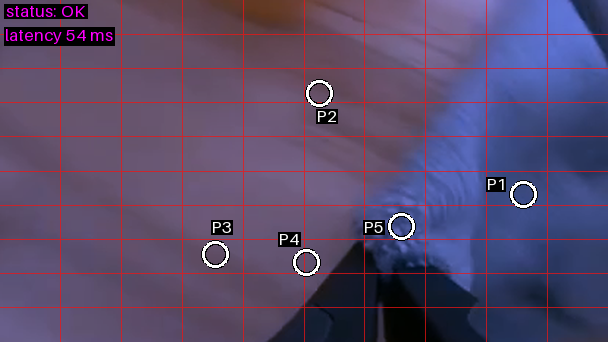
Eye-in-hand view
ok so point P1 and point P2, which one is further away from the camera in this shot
It's point P2.

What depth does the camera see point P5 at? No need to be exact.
Maybe 10 cm.

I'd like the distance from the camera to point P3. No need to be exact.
Close to 18 cm.

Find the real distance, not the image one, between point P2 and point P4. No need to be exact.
Roughly 7 cm.

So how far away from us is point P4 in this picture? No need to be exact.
Somewhere near 17 cm.

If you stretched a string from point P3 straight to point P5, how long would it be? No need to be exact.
It's about 9 cm.

